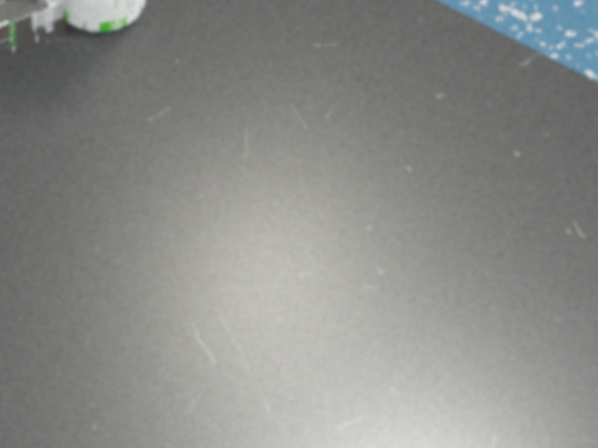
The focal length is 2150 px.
Find the distance between point [271, 444] and the camera.
1: 0.8 meters
2: 1.1 meters
3: 0.5 meters
4: 1.6 meters
2

Along the viewing direction, how far away is point [138, 22]?
1: 0.8 meters
2: 1.3 meters
2

Where along the depth axis is point [121, 5], counting from the camera?
1: 0.7 meters
2: 2.3 meters
3: 1.2 meters
3

what is distance of point [148, 442] to the camera
1: 3.8 meters
2: 2.0 meters
3: 0.6 meters
4: 1.1 meters
4

What's the as-the-crow-flies distance from point [241, 89] to point [419, 94]?
1: 0.1 meters
2: 0.2 meters
1

